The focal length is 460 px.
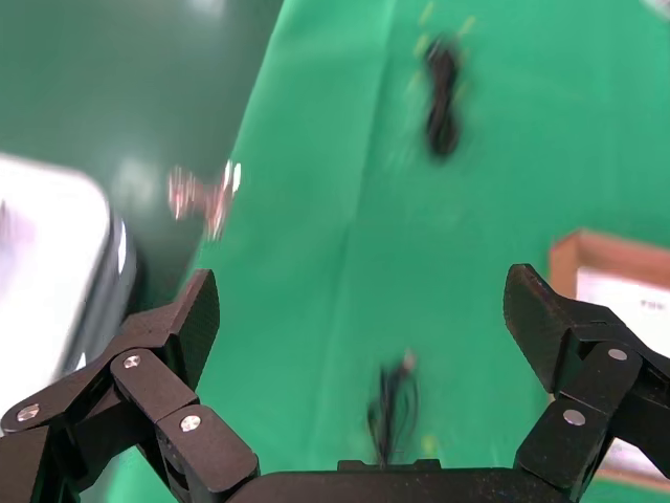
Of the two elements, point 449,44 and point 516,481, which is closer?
point 516,481

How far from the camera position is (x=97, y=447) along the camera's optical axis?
0.310 feet

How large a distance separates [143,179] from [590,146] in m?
0.602

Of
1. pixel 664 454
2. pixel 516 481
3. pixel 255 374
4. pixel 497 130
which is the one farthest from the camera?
pixel 497 130

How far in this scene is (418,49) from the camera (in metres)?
0.664

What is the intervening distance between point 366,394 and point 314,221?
0.660 feet

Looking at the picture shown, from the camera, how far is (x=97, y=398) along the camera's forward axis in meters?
0.097

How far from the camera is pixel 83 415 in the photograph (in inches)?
3.61

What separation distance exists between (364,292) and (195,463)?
17.32 inches

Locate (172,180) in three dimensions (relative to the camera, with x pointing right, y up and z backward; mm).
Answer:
(-187, 81, -522)

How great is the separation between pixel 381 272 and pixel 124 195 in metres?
0.301

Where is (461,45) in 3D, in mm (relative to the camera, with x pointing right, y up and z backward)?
(187, 305, -679)

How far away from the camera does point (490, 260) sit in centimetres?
55.5

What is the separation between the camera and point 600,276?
0.551 m

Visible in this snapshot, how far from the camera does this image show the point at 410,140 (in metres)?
0.604

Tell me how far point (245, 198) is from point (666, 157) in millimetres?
607

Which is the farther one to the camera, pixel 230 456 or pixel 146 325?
pixel 146 325

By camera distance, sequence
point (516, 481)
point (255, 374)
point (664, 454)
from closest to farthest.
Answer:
point (516, 481)
point (664, 454)
point (255, 374)

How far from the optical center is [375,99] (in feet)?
2.038

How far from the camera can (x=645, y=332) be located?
1.748ft

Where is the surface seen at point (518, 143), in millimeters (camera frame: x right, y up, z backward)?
(254, 150, -633)

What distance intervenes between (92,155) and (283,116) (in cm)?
22.9

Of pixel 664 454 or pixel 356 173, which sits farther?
pixel 356 173
